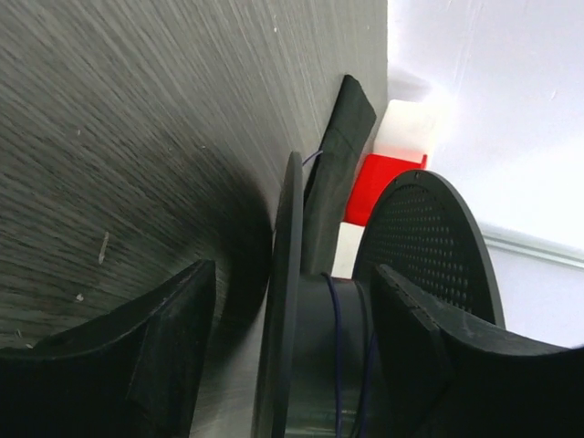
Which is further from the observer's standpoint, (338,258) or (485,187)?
(485,187)

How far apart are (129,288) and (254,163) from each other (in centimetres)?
10.3

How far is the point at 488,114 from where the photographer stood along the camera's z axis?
0.590m

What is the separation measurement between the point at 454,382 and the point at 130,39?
0.423 ft

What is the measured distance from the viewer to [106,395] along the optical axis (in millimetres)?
65

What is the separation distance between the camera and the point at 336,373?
17.5 centimetres

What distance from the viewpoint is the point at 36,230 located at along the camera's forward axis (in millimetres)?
110

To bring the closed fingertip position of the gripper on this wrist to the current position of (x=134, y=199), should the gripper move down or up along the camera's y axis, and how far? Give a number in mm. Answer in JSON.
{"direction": "up", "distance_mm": 26}

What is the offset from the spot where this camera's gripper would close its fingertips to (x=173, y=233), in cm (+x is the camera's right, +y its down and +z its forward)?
(-5.1, -1.3, 2.0)

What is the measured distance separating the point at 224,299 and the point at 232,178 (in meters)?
0.074

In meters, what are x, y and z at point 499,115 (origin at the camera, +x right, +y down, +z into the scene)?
(0.313, -0.156, 0.586)

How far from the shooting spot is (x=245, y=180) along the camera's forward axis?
221 mm

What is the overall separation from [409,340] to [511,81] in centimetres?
54.7

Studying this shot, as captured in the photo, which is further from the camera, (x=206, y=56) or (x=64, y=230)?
(x=206, y=56)

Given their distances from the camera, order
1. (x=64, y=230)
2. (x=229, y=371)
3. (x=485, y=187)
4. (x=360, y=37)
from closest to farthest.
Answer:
1. (x=64, y=230)
2. (x=229, y=371)
3. (x=360, y=37)
4. (x=485, y=187)

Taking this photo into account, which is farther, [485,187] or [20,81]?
[485,187]

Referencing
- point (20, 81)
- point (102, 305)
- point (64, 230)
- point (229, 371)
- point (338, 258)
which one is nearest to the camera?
point (20, 81)

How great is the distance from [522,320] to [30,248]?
3.327 ft

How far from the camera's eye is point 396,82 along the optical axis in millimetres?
590

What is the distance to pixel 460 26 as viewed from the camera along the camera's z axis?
18.53 inches

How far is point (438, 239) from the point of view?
0.690 ft

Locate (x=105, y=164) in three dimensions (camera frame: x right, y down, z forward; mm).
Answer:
(-60, -17, 127)

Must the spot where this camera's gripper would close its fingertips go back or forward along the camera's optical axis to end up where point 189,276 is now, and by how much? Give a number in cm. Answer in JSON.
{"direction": "back", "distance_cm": 2.7}

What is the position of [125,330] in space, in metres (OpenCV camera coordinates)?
(-0.034, 0.023, 0.080)

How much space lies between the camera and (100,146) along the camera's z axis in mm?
123

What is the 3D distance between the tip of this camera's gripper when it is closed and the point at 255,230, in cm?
10.4

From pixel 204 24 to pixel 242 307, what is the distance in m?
0.170
